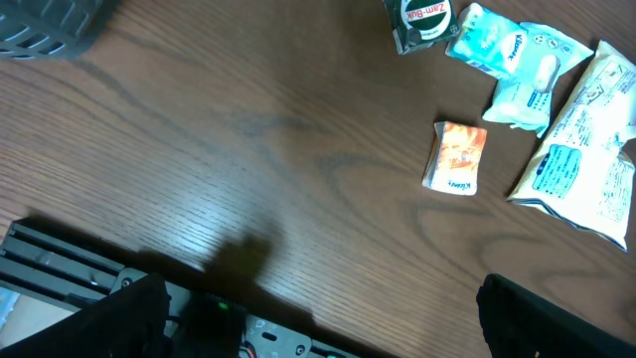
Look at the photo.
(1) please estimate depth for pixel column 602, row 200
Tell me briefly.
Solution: In this image, the depth of pixel column 602, row 200 is roughly 38.1 centimeters.
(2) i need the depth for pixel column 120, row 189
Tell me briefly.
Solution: The z-distance from the camera to pixel column 120, row 189 is 32.0 centimeters.
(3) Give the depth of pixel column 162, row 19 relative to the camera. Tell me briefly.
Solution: In this image, the depth of pixel column 162, row 19 is roughly 31.4 centimeters.
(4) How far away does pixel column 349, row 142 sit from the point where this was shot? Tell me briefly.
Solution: The depth of pixel column 349, row 142 is 35.0 centimeters.
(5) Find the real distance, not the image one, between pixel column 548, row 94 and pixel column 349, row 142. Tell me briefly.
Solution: The straight-line distance between pixel column 548, row 94 and pixel column 349, row 142 is 22.0 centimeters.
